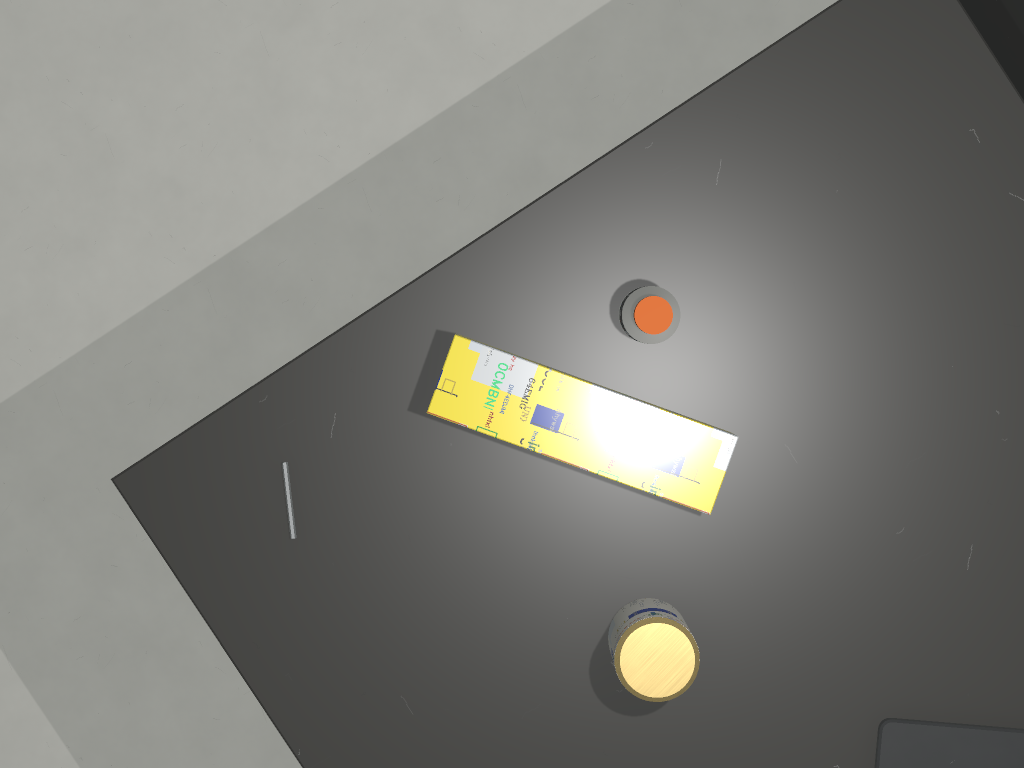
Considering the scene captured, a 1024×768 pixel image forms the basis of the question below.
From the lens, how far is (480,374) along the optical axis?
1806 millimetres

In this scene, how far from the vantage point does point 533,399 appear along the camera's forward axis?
5.926ft

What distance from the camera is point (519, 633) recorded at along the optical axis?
187.8 cm

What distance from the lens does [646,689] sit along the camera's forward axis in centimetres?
175.7

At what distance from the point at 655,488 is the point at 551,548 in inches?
4.64

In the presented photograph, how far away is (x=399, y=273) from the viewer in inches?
101.48

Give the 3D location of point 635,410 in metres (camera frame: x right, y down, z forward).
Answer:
(0.098, 0.021, 1.807)

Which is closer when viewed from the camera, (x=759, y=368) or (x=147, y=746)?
(x=759, y=368)

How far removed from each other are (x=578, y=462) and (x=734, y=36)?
0.907m

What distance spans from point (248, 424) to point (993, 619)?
0.634m

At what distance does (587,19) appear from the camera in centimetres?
256.8

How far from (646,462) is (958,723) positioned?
347mm

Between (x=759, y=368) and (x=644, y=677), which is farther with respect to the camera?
(x=759, y=368)

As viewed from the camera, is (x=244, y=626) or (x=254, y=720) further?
(x=254, y=720)

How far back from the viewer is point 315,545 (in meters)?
1.876

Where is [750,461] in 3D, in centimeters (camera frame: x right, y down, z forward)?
(19.6, 6.4, 187.4)

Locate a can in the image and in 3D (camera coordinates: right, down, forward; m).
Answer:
(653, 650), at (0.109, 0.205, 1.756)

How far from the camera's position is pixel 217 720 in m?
2.595
